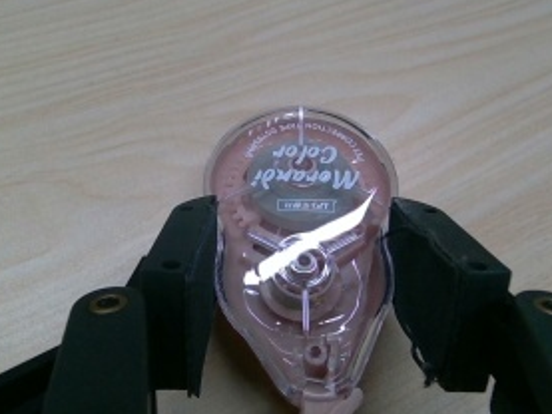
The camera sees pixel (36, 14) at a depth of 18.5 centimeters.
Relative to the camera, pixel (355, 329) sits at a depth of 8.7 centimeters.
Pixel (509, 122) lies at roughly 15.8 centimeters from the camera.
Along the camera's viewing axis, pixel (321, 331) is 8.6 centimeters out.
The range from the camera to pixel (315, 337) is 8.6 centimeters.
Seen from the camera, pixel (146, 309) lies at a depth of 7.1 centimeters.
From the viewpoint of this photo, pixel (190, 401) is 10.1 centimeters away.
